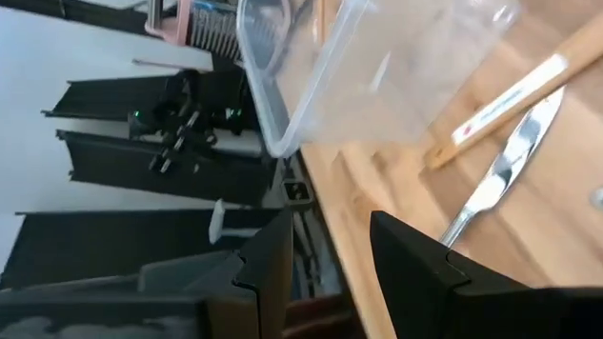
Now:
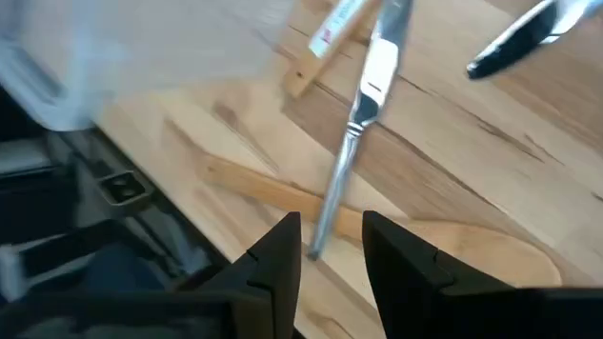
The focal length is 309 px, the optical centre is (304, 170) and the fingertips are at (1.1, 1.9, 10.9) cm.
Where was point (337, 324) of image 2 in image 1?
out of view
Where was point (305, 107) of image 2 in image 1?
[436, 178]
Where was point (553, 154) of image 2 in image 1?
out of view
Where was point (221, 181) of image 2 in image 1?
[360, 212]
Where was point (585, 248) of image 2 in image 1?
out of view
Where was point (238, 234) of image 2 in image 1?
[361, 266]
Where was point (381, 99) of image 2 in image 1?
[500, 192]
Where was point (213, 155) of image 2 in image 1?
[362, 191]
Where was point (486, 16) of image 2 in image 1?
out of view
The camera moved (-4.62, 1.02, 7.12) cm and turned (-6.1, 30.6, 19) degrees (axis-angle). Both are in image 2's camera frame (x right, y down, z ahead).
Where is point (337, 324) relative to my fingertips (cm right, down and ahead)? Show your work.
Match in image 1: out of view, so can't triangulate
Estimated depth: about 28.7 cm
Right of the camera = (x - centre x) * depth / focal length = (337 - 304) * 28.7 / 309 = 3.1 cm
Down from the camera = (y - centre y) * depth / focal length = (324 - 170) * 28.7 / 309 = 14.3 cm
From the fingertips = (right, down, depth) - fingertips = (3.1, 14.3, 28.7) - (1.1, 1.9, 10.9) = (2.0, 12.4, 17.8) cm
Would the fingertips close on that exact spot? no
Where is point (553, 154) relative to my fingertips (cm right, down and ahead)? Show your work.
Match in image 1: out of view, so can't triangulate
Estimated depth: about 16.8 cm
Right of the camera: about 13.7 cm
Down from the camera: about -0.9 cm
From the fingertips = (right, down, depth) - fingertips = (13.7, -0.9, 16.8) - (1.1, 1.9, 10.9) = (12.6, -2.8, 5.9) cm
Would the fingertips close on that exact spot? no
